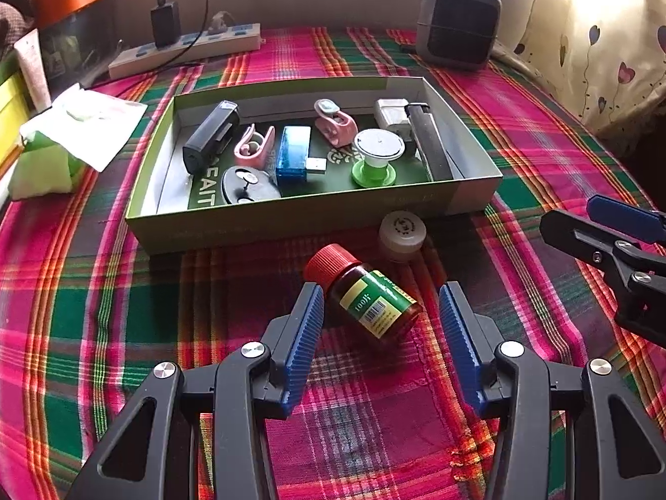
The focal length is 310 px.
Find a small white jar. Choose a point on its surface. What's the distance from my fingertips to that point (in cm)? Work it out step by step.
Where the fingertips would meet: pixel (378, 290), depth ≈ 13.1 cm
Small white jar: pixel (403, 234), depth ≈ 17.7 cm
Forward = object depth - fingertip depth = 17.7 - 13.1 = 4.6 cm
Right of the fingertips ≈ 1.4 cm
Down from the fingertips ≈ -2.1 cm
Total distance = √(forward² + right² + down²) = √(4.6² + 1.4² + (-2.1)²) = 5.2 cm
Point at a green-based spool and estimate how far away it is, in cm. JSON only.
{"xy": [375, 158], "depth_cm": 19.8}
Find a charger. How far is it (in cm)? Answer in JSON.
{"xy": [165, 24], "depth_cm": 31.8}
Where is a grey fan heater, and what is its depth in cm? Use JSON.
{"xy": [458, 25], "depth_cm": 37.5}
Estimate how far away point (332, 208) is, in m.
0.174
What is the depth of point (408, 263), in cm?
18.8
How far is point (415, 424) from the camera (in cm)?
12.3
